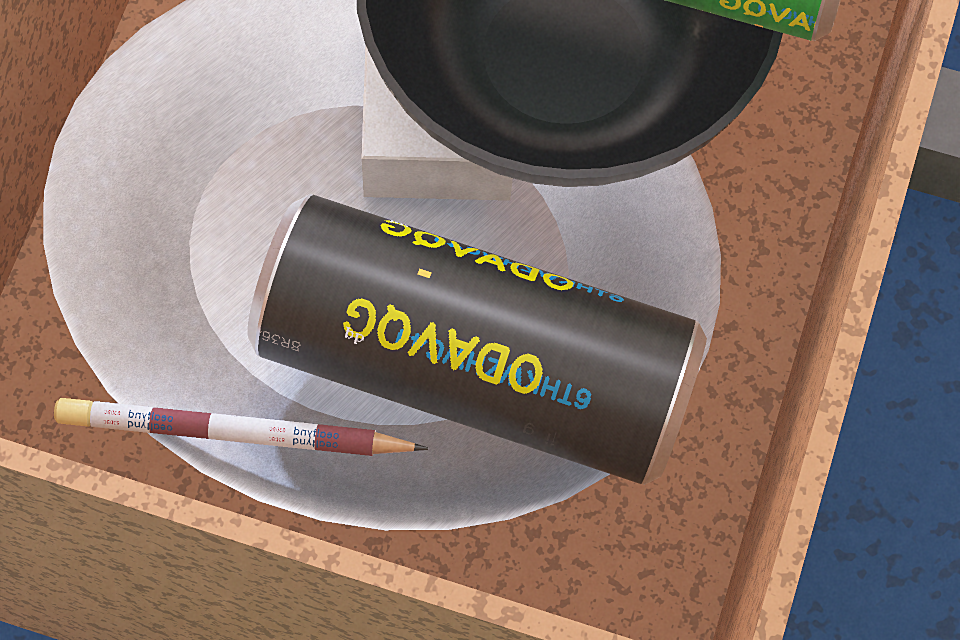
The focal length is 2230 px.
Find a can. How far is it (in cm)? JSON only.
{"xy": [475, 338], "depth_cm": 66.4}
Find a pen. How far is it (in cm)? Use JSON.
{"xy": [228, 428], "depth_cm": 67.3}
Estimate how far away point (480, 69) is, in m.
0.73
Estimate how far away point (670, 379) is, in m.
0.66
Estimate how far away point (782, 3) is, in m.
0.66
